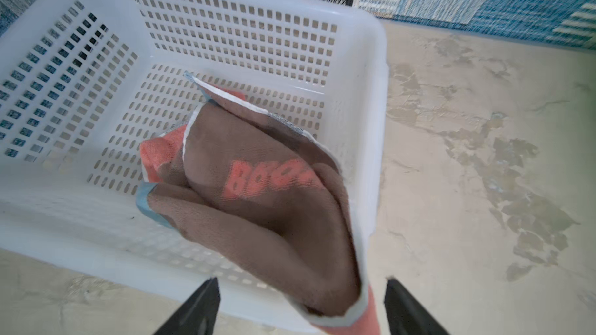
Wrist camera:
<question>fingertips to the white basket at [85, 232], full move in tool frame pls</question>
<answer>left 155 mm / down 38 mm / forward 56 mm</answer>
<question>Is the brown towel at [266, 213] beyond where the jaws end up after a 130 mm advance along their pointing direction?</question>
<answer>nope</answer>
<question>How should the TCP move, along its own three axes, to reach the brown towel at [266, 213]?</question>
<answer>left 29 mm / down 45 mm / forward 81 mm</answer>
